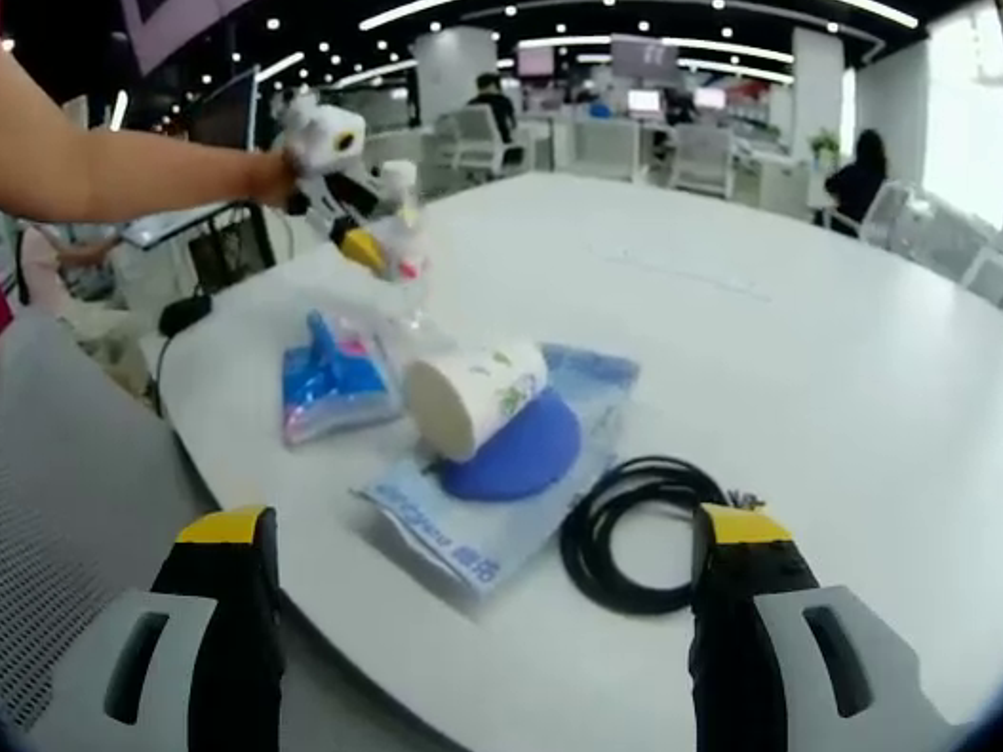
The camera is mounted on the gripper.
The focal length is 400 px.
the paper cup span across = 2 inches
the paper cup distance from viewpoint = 9 inches
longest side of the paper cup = 3 inches
